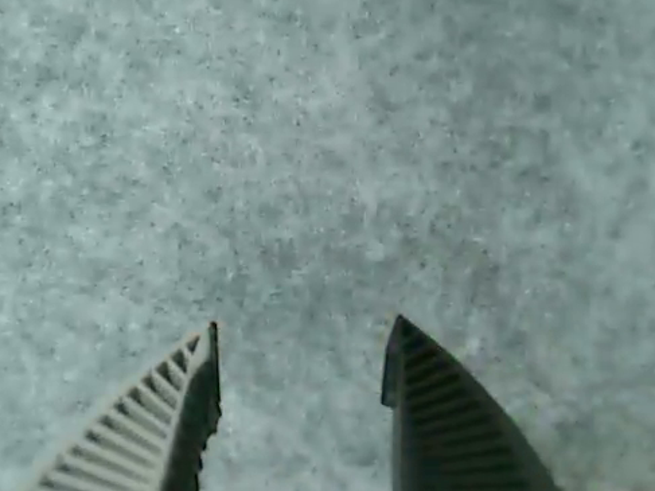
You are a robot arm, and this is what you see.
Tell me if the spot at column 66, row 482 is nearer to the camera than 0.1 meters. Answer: Yes
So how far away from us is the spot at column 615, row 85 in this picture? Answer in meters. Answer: 0.169 meters
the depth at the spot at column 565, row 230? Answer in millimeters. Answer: 166 millimeters
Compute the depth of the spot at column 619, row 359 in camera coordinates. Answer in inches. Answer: 6.6 inches
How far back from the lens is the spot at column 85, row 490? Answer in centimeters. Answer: 8.1 centimeters
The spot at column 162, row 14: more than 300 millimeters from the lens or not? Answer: No
